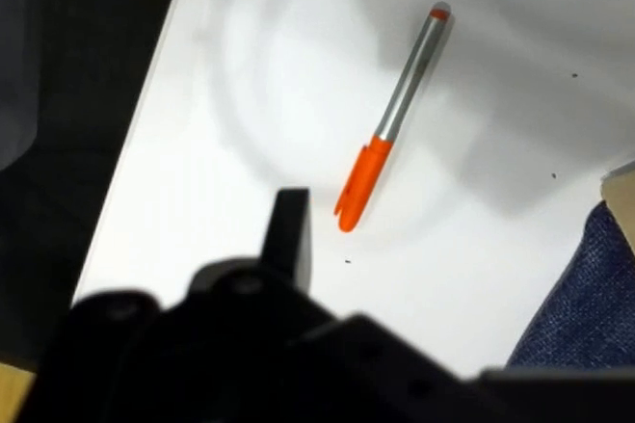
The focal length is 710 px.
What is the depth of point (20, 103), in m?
0.29
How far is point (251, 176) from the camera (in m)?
0.40
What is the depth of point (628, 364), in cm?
41.6
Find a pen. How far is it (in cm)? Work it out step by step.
Location: (357, 188)
Edge pixels: (340, 227), (444, 3)
Size in the image = √((444 - 340)² + (227 - 3)²) = 247 px
Real size ≈ 13.9 cm
Distance from the camera = focal length · real size / size in the image = 710 · 13.9 / 247 = 40.0 cm
